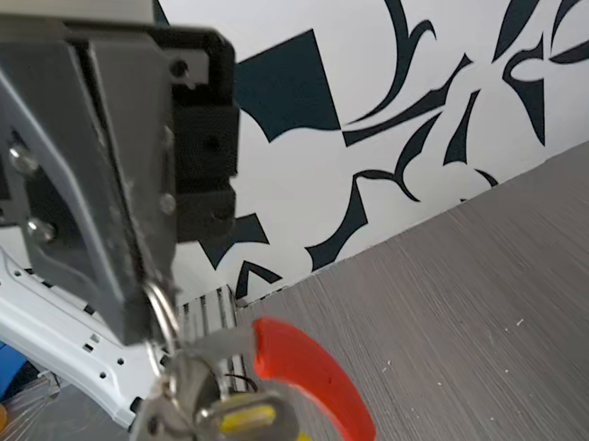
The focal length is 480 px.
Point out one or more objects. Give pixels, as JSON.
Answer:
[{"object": "keyring", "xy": [318, 380]}]

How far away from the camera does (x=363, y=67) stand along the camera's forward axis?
2.270 feet

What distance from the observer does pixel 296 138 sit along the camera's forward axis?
2.354 feet

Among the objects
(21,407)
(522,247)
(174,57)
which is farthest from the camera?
(21,407)

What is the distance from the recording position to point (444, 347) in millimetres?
540

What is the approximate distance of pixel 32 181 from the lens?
0.14 metres

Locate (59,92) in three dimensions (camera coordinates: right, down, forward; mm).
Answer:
(-58, -29, 128)

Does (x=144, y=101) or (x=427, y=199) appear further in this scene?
(x=427, y=199)

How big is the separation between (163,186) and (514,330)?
0.51 m

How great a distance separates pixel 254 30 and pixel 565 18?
0.46 metres

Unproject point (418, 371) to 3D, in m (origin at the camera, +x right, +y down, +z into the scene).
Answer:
(0.144, 0.166, 0.527)

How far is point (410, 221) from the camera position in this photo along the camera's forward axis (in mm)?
823

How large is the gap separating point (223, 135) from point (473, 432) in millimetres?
404

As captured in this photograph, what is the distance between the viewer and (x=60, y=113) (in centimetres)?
12.5

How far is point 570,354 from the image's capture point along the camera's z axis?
47.2 centimetres

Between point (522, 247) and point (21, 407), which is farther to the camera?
point (21, 407)

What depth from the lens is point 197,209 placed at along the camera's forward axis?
0.607 ft

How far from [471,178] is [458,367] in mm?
390
